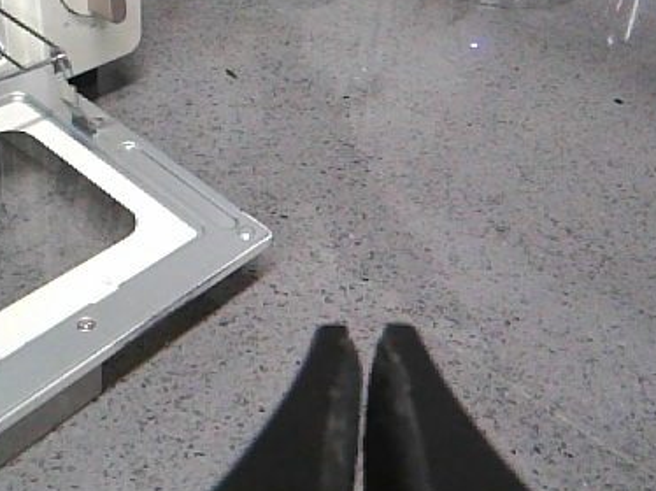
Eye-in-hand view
### Quick one: is the oven @ [0, 234] leftward of the tool tip?
Yep

### Checking: how far is the oven @ [0, 234] from my camera right now?
390 mm

